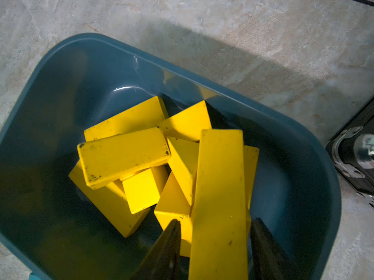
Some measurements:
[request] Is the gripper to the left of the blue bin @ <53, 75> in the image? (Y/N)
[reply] N
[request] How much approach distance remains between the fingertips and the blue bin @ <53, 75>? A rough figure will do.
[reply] ~8 centimeters
